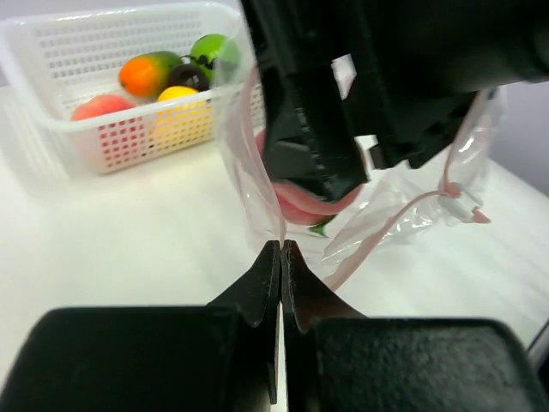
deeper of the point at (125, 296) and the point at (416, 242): the point at (416, 242)
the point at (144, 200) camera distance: 0.40 m
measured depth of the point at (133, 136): 0.38 m
